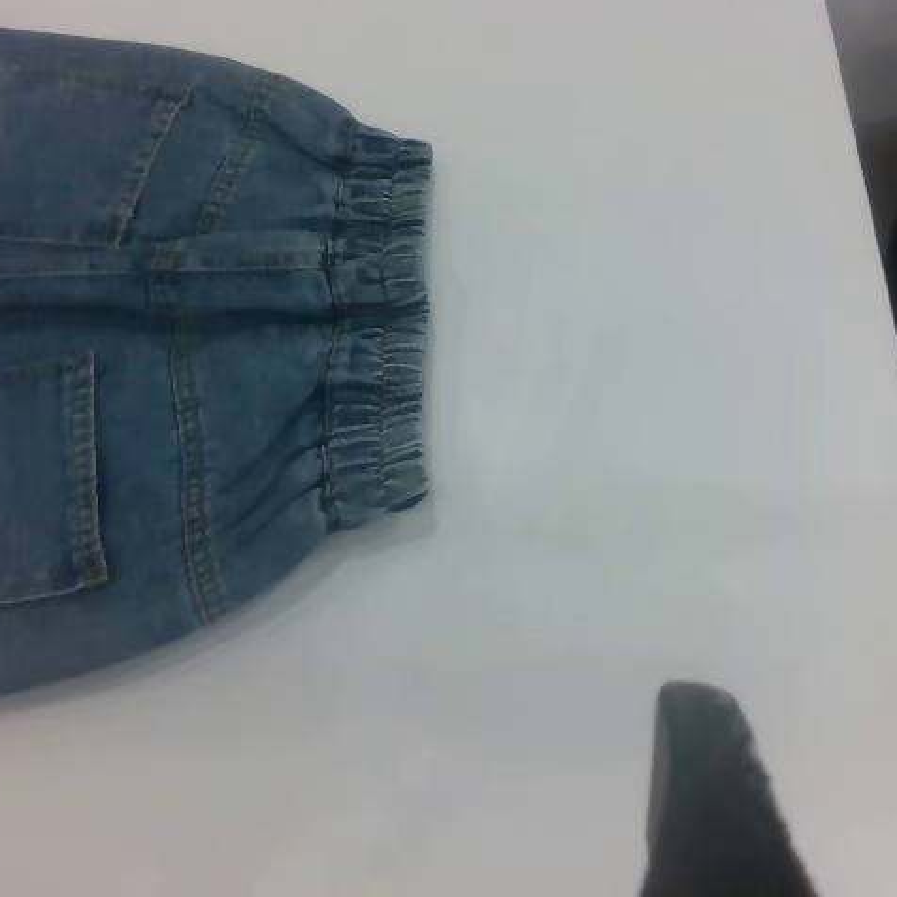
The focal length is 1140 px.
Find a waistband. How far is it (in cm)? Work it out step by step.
Position in the image: (375, 260)
Edge pixels: (333, 328), (424, 329)
Size in the image = sqrt((424 - 333)^2 + (329 - 328)^2) = 91 px
Actual size ≈ 3.9 cm
Depth = focal length * actual size / size in the image = 1140 * 3.9 / 91 = 48.9 cm
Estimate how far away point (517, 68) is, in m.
0.597
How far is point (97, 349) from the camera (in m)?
0.491
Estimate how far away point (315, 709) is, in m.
0.411
